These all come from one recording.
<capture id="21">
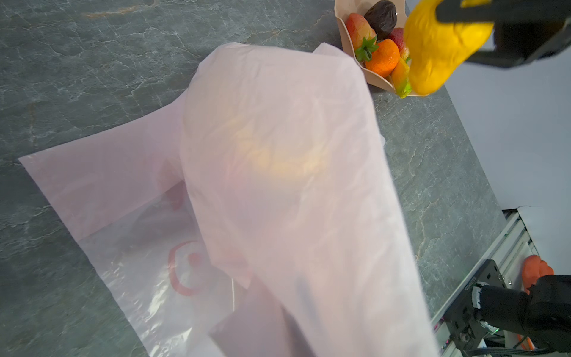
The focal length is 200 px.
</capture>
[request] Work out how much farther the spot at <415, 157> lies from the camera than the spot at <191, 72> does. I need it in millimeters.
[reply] 148
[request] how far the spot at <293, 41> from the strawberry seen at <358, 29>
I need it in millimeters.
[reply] 116
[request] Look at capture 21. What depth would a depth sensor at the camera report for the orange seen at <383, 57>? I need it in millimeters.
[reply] 363
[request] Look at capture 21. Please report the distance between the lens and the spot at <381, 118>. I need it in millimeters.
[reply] 391
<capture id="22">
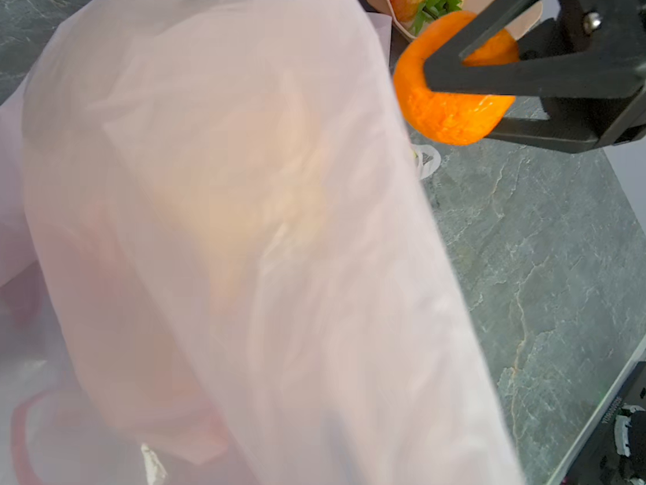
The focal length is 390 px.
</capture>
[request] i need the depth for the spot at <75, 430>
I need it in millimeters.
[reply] 203
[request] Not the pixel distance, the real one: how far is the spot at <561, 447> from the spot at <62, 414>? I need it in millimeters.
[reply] 404
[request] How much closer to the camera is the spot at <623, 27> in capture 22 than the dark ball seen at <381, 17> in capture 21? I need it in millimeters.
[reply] 233
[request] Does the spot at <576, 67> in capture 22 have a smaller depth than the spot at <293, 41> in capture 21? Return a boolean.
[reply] true
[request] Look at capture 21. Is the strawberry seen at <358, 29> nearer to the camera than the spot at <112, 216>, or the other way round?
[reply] spot at <112, 216>
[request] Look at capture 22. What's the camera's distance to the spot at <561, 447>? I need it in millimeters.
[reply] 380
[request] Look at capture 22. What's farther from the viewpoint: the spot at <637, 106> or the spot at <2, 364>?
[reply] spot at <2, 364>
